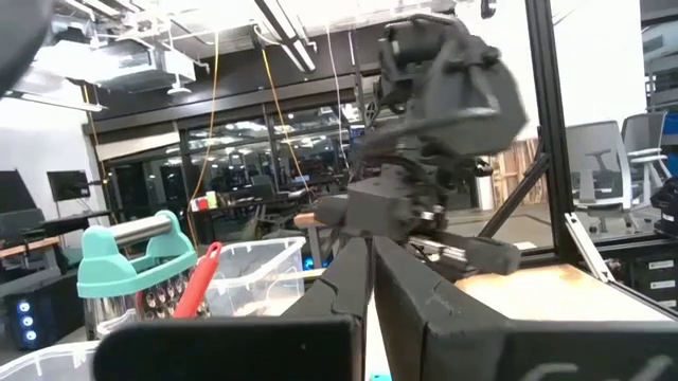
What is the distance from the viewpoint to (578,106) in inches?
148.98

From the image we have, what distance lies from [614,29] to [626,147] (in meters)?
1.61

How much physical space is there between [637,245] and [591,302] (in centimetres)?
26.7

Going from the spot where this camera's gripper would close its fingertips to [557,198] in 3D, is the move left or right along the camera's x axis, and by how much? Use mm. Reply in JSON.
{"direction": "right", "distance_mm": 461}

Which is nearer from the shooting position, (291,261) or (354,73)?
(291,261)

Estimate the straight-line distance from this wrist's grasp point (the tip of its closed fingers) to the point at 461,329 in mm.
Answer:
61

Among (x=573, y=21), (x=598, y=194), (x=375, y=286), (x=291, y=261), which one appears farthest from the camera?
(x=573, y=21)

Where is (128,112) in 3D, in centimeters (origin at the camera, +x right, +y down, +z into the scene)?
(-324.3, -124.3, 518.7)

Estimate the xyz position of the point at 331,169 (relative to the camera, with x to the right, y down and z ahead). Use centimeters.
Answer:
(-15.2, -36.1, 512.0)

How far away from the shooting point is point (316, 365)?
0.120ft

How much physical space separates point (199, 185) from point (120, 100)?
1.79 m

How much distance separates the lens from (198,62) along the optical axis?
5157 mm

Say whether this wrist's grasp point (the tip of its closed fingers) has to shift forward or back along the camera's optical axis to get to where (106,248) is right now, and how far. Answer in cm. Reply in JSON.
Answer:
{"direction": "forward", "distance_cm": 23.7}

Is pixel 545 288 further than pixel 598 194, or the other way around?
pixel 598 194

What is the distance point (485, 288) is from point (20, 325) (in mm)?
3348

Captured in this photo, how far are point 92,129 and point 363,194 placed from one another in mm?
6239

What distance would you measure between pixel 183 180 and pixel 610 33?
5749 millimetres

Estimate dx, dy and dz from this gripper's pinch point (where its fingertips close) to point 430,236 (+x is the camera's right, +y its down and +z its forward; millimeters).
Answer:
(65, 17, 181)

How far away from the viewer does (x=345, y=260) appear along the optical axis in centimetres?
8.6

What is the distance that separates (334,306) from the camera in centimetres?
6.4

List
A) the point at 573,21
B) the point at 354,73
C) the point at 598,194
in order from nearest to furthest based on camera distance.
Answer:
1. the point at 598,194
2. the point at 573,21
3. the point at 354,73

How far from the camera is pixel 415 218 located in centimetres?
27.4

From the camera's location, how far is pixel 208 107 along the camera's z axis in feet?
16.99

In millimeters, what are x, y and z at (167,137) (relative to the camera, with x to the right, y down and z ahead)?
(-2632, -867, 5180)

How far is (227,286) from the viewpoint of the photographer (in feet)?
1.58

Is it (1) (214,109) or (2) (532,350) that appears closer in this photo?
(2) (532,350)

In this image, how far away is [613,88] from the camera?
12.251 feet
